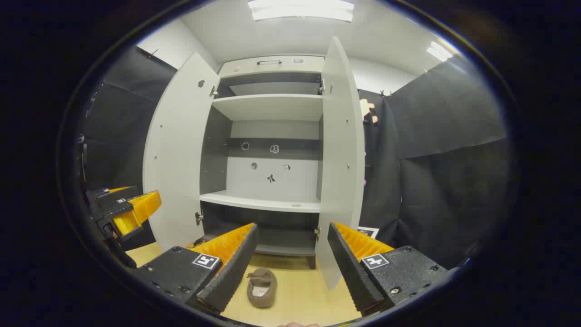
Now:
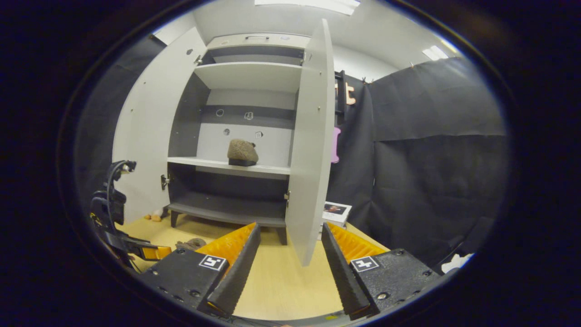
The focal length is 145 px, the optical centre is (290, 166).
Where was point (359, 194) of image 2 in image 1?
[386, 213]
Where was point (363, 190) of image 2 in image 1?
[391, 210]
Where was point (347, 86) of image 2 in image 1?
[368, 103]
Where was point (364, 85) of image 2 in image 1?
[384, 99]
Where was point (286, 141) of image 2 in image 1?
[314, 173]
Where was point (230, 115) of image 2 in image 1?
[256, 149]
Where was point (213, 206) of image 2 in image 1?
hidden
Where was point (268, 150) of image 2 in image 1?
[297, 184]
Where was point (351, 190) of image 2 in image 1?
[379, 211]
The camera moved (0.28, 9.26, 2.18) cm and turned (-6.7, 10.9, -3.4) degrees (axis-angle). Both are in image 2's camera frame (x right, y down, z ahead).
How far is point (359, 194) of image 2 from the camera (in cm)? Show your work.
Same point in image 1: (386, 213)
Lens distortion: too large to triangulate
Depth: about 105.3 cm
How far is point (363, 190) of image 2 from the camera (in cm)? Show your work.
Same point in image 1: (391, 210)
Lens distortion: too large to triangulate
Depth: about 105.0 cm
